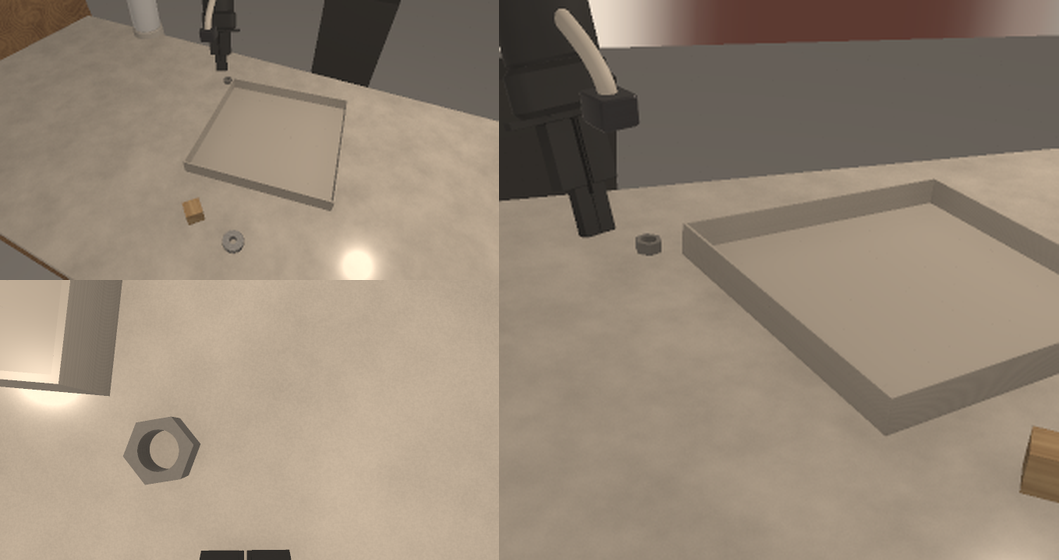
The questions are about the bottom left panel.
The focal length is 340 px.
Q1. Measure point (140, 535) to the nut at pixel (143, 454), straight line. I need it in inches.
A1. 1.1 in.

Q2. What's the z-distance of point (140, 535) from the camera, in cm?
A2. 11.2 cm.

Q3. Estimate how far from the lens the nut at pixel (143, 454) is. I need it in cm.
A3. 10.7 cm.

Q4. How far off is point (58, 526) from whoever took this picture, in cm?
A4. 11.4 cm.

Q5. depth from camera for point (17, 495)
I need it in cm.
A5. 11.6 cm.

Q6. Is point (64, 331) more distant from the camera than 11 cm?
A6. No.

